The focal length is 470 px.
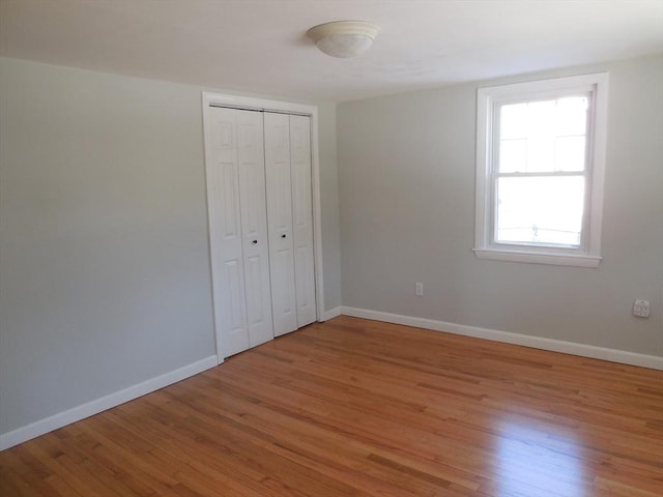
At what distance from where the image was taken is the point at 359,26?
2361 millimetres

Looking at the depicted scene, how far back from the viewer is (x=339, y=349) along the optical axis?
4168 millimetres

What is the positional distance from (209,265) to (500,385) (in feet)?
7.91

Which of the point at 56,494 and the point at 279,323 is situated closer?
the point at 56,494

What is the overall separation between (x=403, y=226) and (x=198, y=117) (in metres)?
2.16

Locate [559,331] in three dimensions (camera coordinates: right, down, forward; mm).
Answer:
(1894, 692, 3869)

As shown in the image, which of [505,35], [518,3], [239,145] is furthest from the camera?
[239,145]

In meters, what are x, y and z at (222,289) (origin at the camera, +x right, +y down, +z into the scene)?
(-0.93, 0.35, 3.95)

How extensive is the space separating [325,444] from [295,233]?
235 cm

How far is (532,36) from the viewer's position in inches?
107

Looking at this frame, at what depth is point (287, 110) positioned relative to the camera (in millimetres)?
4371

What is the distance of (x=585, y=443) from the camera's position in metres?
2.59

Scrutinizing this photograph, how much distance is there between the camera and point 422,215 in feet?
14.7

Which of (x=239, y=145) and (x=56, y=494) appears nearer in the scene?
(x=56, y=494)

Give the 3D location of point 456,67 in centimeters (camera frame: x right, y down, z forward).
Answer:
(92, -133, 344)

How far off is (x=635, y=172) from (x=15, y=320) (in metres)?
4.28

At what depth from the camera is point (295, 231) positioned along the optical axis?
4.64m

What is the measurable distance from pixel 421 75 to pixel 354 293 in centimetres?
240

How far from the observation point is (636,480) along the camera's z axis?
2.27 metres

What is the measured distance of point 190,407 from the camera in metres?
3.20

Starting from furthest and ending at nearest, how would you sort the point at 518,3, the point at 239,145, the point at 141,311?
the point at 239,145, the point at 141,311, the point at 518,3

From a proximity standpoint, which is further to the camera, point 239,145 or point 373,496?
point 239,145

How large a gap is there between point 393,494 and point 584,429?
4.25 ft
